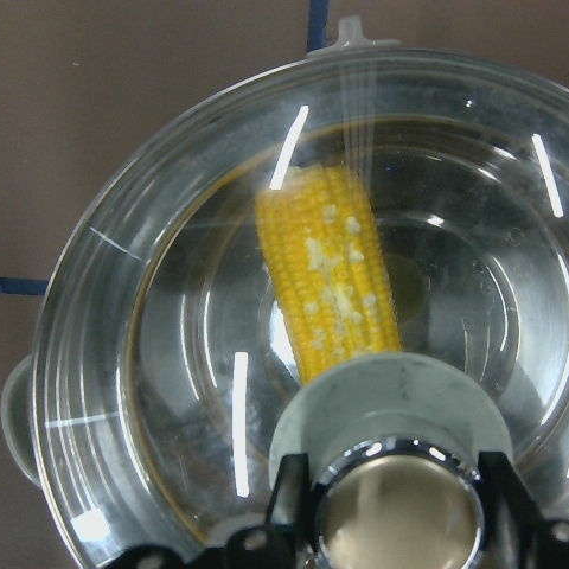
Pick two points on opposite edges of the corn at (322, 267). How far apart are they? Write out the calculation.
Real size ≈ 5.0 cm
Edge pixels: (272, 283), (381, 250)
Apparent size = √((381 − 272)² + (283 − 250)²) = 114 px
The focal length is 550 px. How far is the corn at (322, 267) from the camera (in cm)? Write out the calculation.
Depth = focal length × real size ÷ apparent size = 550 × 5.0 ÷ 114 = 24.1 cm
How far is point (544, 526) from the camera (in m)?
0.11
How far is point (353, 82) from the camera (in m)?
0.18
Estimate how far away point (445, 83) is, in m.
0.18
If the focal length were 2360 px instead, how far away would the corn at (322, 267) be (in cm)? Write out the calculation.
Depth = focal length × real size ÷ apparent size = 2360 × 5.0 ÷ 114 = 103.5 cm
